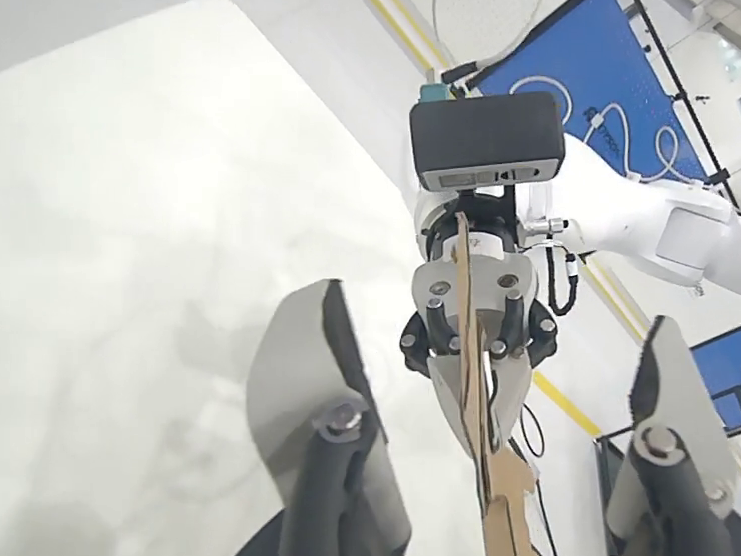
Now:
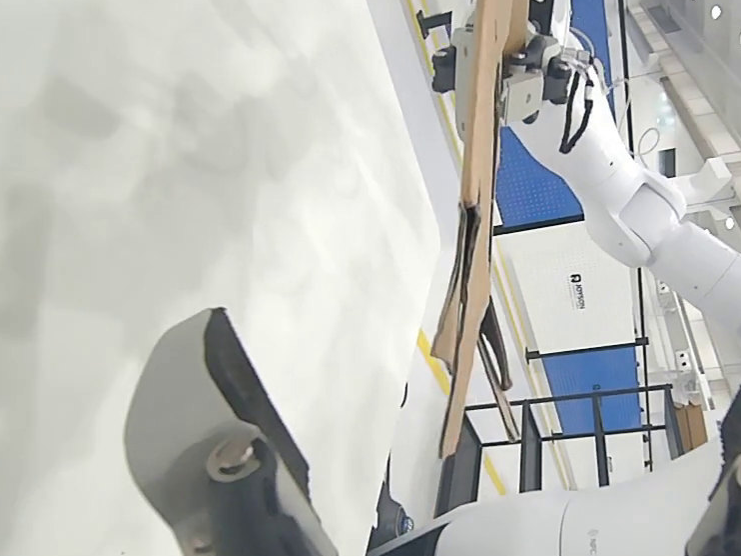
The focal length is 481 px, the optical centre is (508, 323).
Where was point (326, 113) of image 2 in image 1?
[354, 276]
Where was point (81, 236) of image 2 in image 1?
[173, 496]
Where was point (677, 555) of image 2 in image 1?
out of view
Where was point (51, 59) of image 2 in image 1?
[116, 381]
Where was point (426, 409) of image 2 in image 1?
[570, 453]
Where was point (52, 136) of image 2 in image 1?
[133, 436]
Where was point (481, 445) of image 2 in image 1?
hidden
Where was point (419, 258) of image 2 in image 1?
hidden
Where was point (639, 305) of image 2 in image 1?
out of view
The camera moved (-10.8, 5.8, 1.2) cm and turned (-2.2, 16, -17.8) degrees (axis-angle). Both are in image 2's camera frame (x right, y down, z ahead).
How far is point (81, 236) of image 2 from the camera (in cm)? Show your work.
Match in image 1: (173, 496)
Lens distortion: too large to triangulate
Depth: about 21.1 cm
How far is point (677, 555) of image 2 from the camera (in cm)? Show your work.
Match in image 1: out of view, so can't triangulate
Depth: about 46.9 cm
